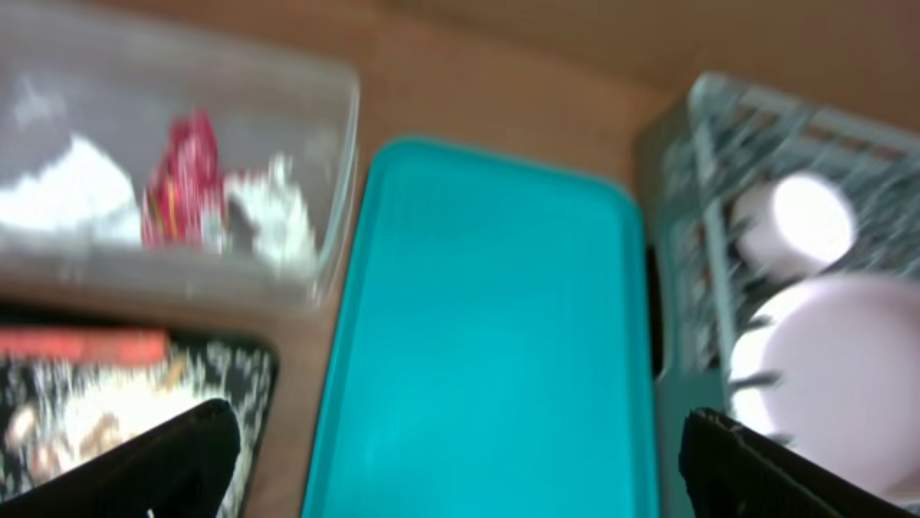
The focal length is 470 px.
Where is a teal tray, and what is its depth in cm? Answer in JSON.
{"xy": [486, 417], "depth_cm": 41.8}
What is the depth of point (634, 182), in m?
0.572
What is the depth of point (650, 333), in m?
0.482
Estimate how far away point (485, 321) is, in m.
0.453
